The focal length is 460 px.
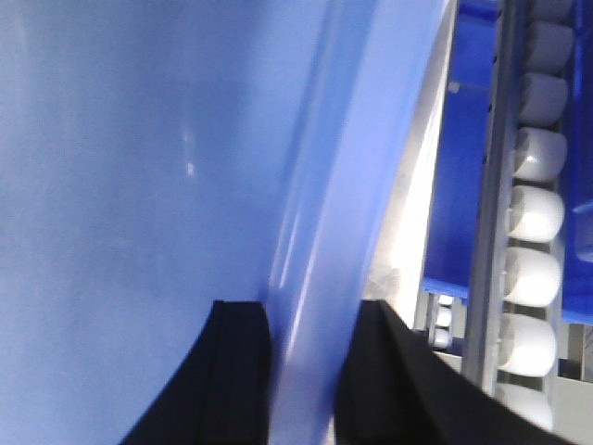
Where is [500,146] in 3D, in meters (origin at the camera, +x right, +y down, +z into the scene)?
(0.123, -0.036, 0.276)

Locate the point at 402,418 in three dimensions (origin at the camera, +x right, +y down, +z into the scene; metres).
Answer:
(0.017, 0.034, 0.075)

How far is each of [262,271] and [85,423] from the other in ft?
0.293

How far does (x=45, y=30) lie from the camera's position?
0.189 m

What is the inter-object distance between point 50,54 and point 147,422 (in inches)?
6.75

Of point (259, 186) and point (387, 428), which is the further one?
point (259, 186)

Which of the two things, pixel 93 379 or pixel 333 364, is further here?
pixel 93 379

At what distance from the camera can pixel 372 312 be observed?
0.103m

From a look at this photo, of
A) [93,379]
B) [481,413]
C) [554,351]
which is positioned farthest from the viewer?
[554,351]

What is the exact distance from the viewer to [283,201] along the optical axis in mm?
192

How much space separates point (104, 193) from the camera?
187mm

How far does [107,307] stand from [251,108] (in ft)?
0.329

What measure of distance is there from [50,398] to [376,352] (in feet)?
0.488

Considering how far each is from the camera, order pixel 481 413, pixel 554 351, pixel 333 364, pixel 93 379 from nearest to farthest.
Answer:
pixel 481 413
pixel 333 364
pixel 93 379
pixel 554 351

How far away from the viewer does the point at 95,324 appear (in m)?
0.183

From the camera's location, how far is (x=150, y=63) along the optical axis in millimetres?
194

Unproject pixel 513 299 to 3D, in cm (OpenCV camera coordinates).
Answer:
(11.7, 5.0, 24.7)

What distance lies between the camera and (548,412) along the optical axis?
9.08 inches

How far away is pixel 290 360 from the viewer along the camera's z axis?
95 millimetres

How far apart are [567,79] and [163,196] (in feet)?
0.779

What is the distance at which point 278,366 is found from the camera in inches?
3.81

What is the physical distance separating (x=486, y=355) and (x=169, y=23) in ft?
0.725

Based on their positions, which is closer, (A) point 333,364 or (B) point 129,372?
(A) point 333,364
